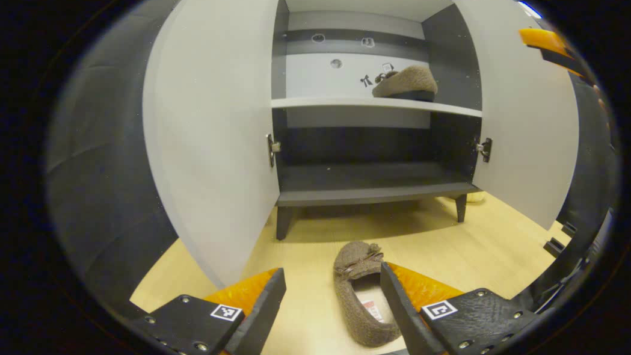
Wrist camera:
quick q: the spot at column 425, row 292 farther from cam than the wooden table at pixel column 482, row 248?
no
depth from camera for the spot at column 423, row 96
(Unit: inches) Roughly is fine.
12 in
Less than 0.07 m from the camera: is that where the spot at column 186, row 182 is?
no
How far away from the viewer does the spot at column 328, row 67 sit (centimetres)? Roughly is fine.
54 cm
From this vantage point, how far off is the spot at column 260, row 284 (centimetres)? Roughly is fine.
11 cm
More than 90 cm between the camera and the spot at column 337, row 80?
no
